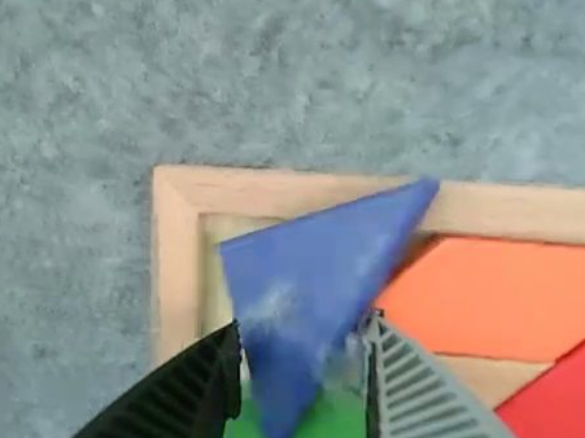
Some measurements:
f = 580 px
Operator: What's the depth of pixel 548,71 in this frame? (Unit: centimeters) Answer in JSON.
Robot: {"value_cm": 12.2}
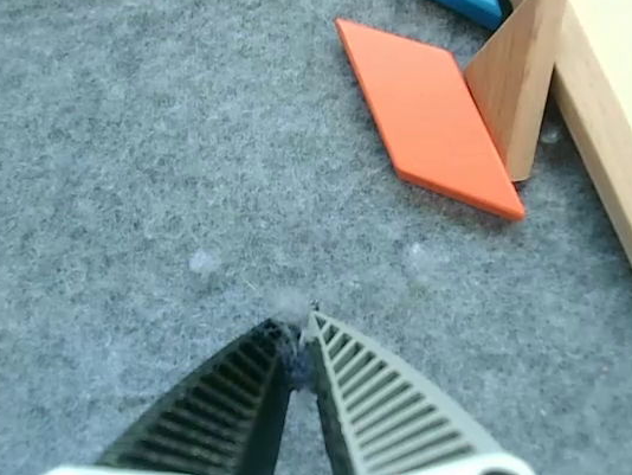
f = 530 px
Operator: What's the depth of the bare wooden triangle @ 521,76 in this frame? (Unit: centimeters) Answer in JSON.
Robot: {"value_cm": 13.5}
